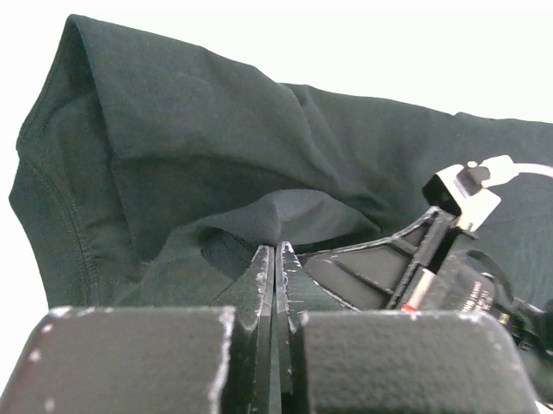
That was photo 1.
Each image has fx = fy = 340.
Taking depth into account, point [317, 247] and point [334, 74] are fifteen centimetres apart.
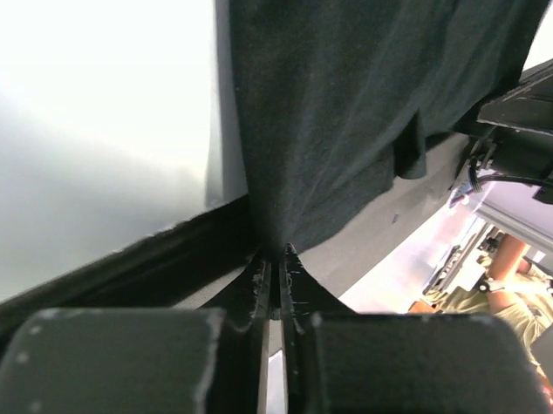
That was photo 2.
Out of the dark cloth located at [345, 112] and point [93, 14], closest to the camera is point [93, 14].
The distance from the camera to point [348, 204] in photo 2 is twenty centimetres.
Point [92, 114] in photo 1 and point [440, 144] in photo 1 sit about thirty-one centimetres from each other.
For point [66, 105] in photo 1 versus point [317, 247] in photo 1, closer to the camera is point [66, 105] in photo 1.
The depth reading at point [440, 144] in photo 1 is thirty-five centimetres.
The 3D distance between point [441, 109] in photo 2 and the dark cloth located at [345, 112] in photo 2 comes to thirteen centimetres.
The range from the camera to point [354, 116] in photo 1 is thirty centimetres.
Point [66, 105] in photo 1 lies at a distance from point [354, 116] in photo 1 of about twenty-one centimetres.
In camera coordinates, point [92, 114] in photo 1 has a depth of nineteen centimetres.
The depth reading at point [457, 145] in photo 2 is thirty-one centimetres.
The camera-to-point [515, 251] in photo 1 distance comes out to forty-five centimetres.
